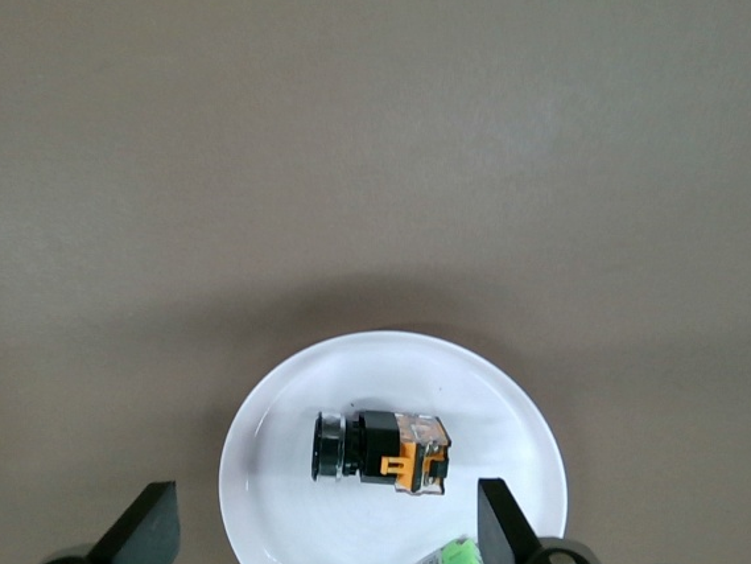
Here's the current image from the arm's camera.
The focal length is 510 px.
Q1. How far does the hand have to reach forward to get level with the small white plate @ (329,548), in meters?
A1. 0.12 m

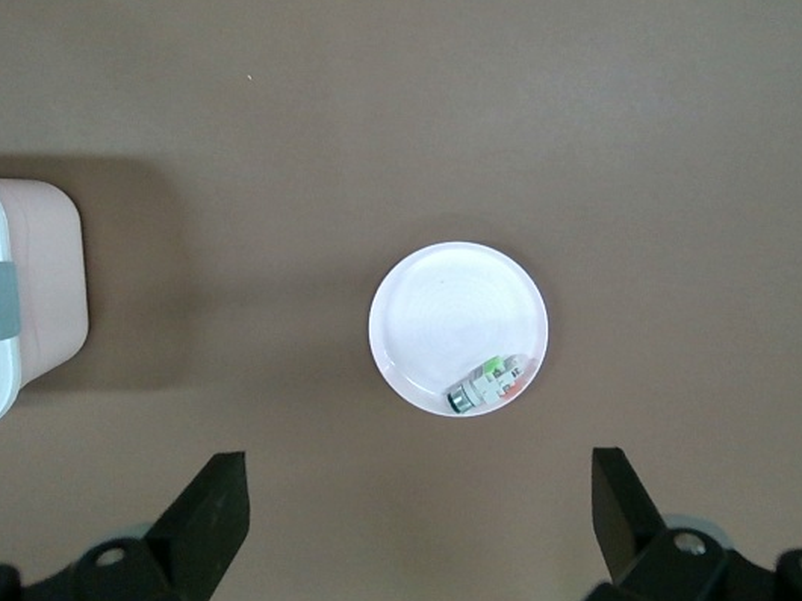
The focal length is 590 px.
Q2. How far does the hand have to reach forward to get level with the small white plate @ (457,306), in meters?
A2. 0.45 m

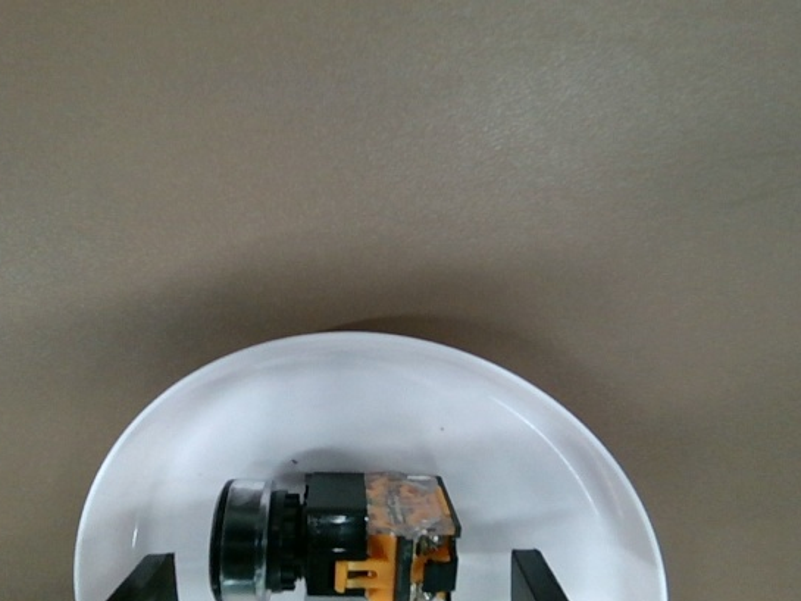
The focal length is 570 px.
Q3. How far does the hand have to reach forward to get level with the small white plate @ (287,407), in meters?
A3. 0.02 m

